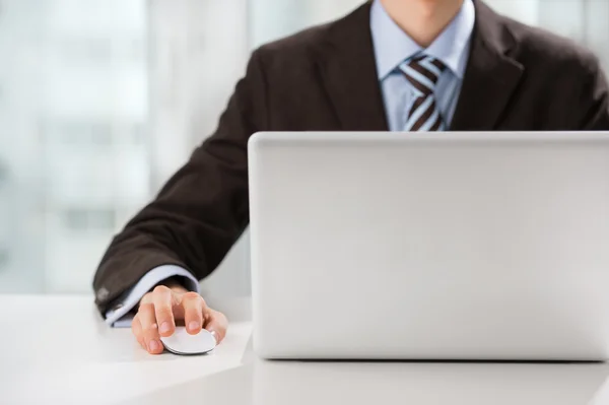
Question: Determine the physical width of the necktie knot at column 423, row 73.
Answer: 5 centimeters

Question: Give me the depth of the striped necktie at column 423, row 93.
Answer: 185 centimeters

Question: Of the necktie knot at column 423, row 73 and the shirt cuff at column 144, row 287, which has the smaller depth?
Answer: the shirt cuff

